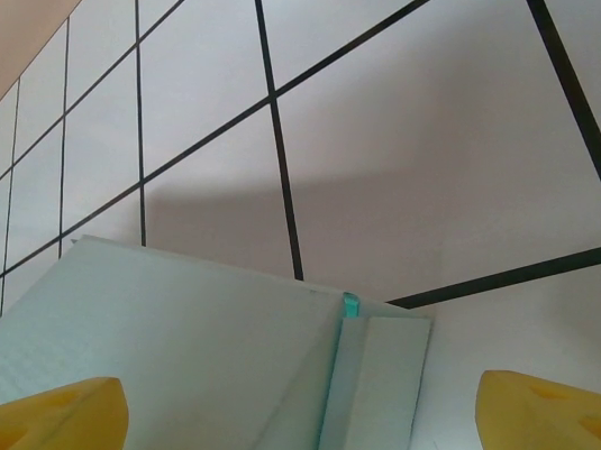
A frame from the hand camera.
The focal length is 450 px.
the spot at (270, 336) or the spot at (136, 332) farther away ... The spot at (136, 332).
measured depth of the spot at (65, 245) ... 29.6 centimeters.
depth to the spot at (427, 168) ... 14.3 centimeters.
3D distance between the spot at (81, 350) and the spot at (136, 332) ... 2.2 centimeters.
